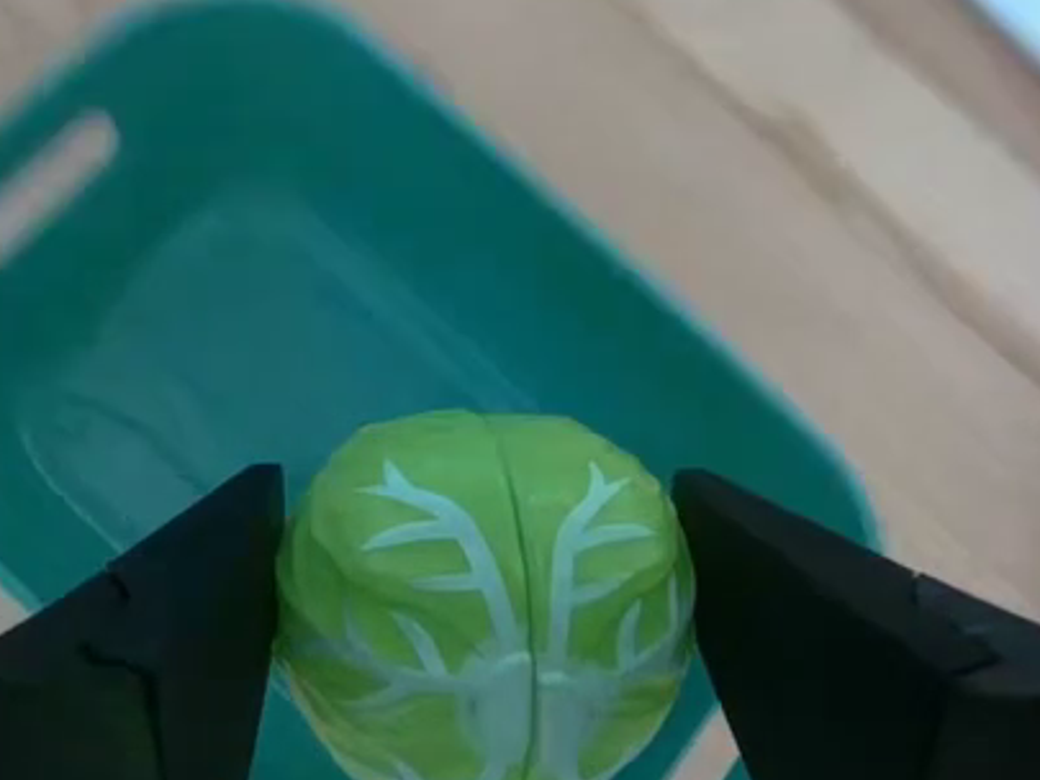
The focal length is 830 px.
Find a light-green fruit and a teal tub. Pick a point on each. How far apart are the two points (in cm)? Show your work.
Light-green fruit: pixel (484, 570), depth ≈ 8.7 cm
Teal tub: pixel (301, 273), depth ≈ 18.1 cm
Offset across the image ≈ 5.3 cm
Depth offset = 18.1 - 8.7 = 9.4 cm
Straight-line distance = √(offset across the image² + depth offset²) = √(5.3² + 9.4²) = 10.8 cm
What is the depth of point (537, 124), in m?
0.199
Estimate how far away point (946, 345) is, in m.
0.204
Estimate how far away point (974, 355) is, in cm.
20.5
